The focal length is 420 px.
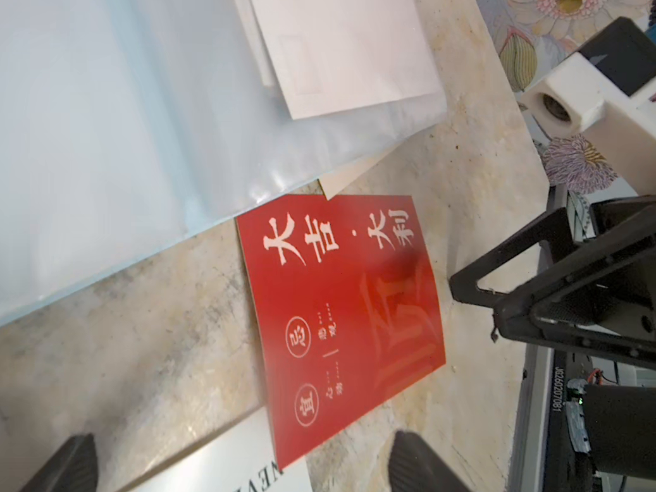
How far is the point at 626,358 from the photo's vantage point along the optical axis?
7.90 inches

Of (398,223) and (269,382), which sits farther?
(398,223)

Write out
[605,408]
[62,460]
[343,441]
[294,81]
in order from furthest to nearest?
[605,408]
[343,441]
[294,81]
[62,460]

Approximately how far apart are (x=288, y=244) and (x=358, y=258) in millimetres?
48

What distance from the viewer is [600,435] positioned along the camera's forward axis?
382 millimetres

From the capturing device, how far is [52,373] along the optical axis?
3.83 inches

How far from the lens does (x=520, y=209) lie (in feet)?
1.478

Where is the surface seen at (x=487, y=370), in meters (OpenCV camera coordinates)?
(0.101, 0.076, 0.313)

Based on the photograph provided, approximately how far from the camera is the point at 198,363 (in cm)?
13.3

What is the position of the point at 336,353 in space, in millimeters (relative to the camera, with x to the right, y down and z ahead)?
(2, 42, 187)

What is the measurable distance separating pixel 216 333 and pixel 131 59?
88 millimetres

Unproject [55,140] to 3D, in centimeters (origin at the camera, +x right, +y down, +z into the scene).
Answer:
(-7.3, -2.7, 10.2)

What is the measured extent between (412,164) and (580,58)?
0.095 m

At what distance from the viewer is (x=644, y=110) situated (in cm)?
22.6

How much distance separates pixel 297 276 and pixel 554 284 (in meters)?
0.112

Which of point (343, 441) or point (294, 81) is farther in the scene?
point (343, 441)

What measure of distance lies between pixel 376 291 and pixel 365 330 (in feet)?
0.071

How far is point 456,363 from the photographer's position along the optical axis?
279 mm

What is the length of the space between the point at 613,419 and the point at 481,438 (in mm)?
153

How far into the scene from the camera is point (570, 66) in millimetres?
226

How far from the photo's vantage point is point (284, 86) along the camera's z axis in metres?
0.148

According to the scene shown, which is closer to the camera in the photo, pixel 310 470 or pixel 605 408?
pixel 310 470

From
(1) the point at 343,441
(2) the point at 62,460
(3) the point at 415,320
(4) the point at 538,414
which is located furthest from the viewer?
(4) the point at 538,414
